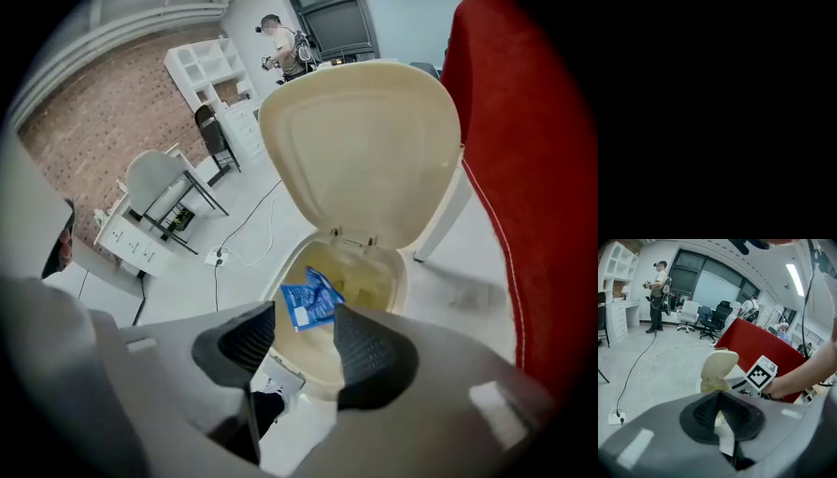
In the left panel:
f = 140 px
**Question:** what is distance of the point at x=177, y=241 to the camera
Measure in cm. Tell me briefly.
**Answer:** The point at x=177, y=241 sits 90 cm from the camera.

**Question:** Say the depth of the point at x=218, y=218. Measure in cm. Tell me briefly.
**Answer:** Seen from the camera, the point at x=218, y=218 lies at a depth of 120 cm.

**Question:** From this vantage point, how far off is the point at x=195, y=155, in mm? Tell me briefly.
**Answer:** From the lens, the point at x=195, y=155 is about 1501 mm away.

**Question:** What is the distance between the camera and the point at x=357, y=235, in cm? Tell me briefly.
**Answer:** Measured from the camera, the point at x=357, y=235 is 23 cm away.

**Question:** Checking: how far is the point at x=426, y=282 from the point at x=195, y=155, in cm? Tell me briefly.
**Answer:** The distance from the point at x=426, y=282 to the point at x=195, y=155 is 258 cm.

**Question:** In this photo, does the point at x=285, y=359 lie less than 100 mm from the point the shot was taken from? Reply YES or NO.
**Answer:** NO

